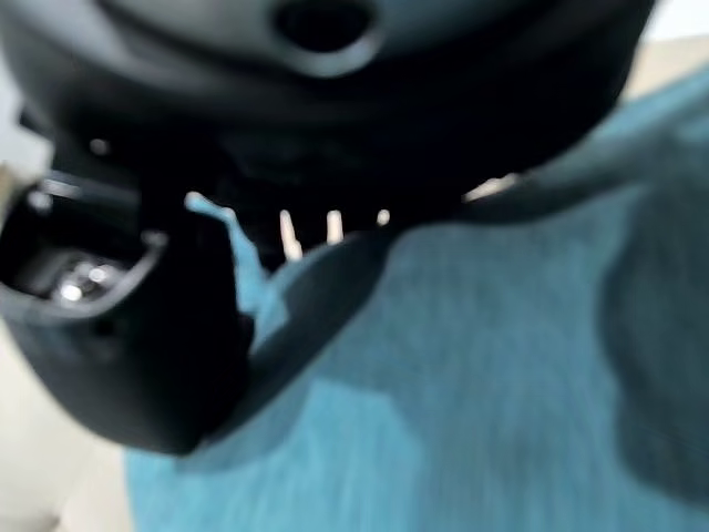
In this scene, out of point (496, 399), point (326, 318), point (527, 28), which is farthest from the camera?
point (326, 318)

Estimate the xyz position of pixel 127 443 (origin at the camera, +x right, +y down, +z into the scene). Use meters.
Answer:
(-0.051, 0.038, 0.076)

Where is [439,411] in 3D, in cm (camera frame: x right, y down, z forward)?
(1.8, 2.8, 6.9)

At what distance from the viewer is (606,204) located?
0.086m

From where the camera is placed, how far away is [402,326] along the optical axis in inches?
3.21

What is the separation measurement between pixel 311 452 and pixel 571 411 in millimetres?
51

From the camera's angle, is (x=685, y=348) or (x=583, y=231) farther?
(x=583, y=231)

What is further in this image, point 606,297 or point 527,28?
point 606,297

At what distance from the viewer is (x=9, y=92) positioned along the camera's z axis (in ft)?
1.623

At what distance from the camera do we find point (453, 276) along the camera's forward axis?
8.6 cm

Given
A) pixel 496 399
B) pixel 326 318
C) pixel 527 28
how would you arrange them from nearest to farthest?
pixel 527 28 < pixel 496 399 < pixel 326 318

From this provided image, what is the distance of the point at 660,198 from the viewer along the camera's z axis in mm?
80

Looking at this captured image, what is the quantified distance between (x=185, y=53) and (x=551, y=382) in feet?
0.268

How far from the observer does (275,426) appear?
0.075m

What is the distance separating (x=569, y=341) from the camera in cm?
6.8

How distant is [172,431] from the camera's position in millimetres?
74

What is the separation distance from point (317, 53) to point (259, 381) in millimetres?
70

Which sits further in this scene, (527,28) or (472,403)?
(472,403)

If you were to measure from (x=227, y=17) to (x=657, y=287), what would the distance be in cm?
8.8

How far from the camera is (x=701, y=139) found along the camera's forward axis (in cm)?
8.8

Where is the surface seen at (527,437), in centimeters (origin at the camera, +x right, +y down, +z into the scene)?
(3.2, 3.0, 6.2)

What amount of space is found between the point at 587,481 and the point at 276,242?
0.325 ft

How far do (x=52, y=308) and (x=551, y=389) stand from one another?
88 mm
